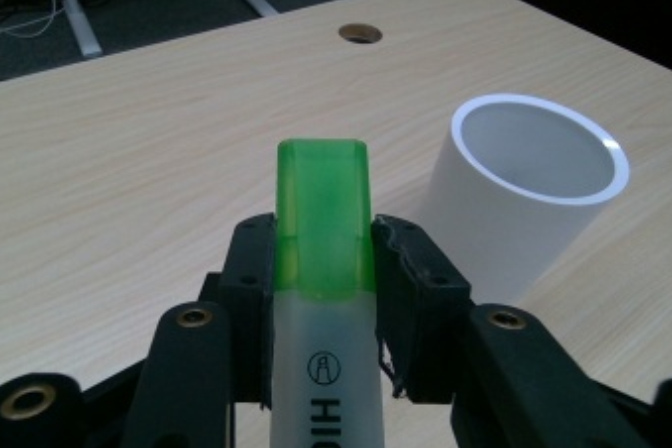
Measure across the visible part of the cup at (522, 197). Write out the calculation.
Real size ≈ 8.4 cm
Endpoints: (448, 127), (570, 243)
Apparent size = √((570 - 448)² + (243 - 127)²) = 168 px
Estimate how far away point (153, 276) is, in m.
0.267
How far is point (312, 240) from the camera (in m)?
0.102
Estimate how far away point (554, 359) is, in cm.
6.1
